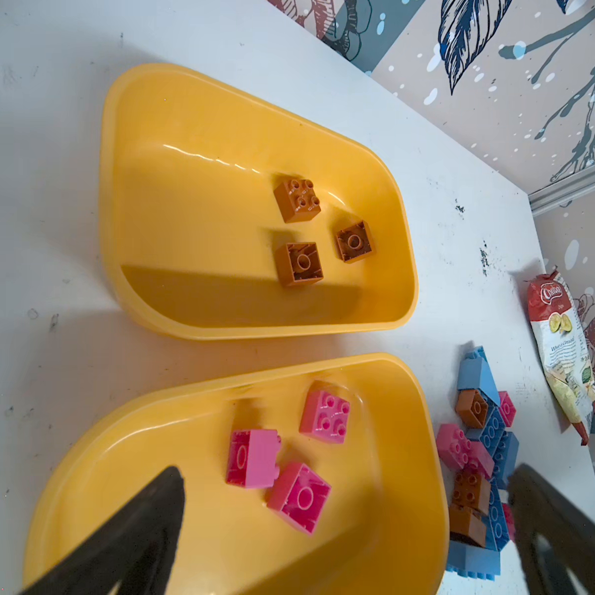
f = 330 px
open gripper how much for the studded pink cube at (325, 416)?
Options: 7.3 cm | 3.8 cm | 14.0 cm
3.8 cm
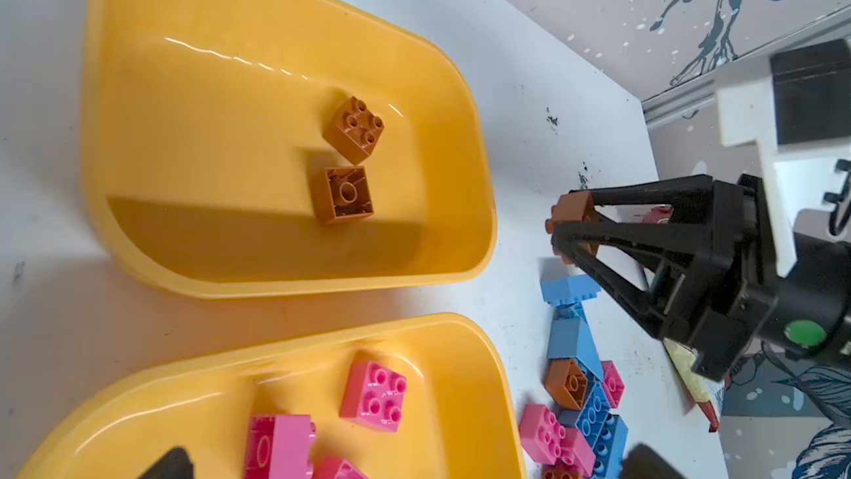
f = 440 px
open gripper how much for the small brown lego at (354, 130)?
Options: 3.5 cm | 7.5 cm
3.5 cm
